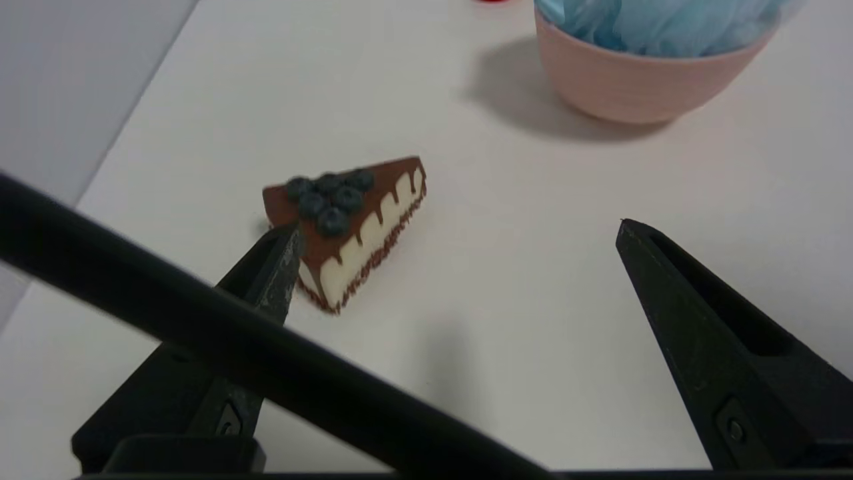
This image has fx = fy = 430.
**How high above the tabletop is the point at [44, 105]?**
2.1 in.

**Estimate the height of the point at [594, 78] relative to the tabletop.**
2.1 in.

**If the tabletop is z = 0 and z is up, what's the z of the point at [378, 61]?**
0.0 in.

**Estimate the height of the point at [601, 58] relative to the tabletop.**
2.7 in.

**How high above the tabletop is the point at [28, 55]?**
3.1 in.

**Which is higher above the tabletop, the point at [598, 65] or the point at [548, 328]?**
The point at [598, 65].

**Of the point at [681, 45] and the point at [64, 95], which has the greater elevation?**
The point at [681, 45].

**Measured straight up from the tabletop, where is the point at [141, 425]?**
5.8 in.

